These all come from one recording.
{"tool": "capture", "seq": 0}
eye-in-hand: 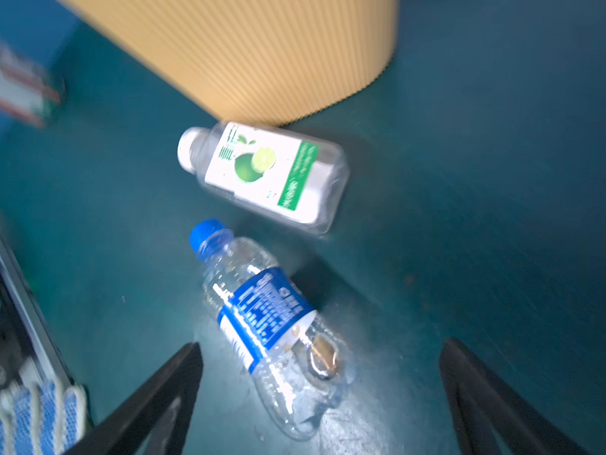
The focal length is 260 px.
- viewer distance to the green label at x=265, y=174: 20.6 cm
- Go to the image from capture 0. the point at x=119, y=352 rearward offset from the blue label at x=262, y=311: 11.3 cm
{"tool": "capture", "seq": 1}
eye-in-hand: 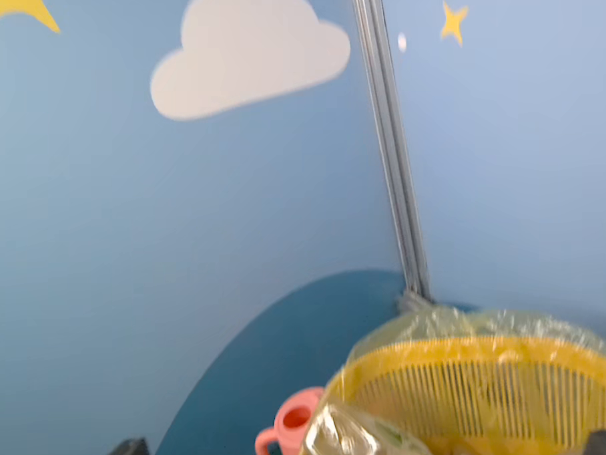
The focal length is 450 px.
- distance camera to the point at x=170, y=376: 70.1 cm
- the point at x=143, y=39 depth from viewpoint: 58.5 cm
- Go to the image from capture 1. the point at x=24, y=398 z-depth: 63.7 cm
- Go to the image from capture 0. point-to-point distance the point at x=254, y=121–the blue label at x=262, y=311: 16.8 cm
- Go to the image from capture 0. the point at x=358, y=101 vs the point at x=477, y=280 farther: the point at x=358, y=101
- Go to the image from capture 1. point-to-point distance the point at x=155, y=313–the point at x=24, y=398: 18.0 cm
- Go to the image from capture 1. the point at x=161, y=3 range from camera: 58.3 cm
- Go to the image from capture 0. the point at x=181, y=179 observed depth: 29.4 cm
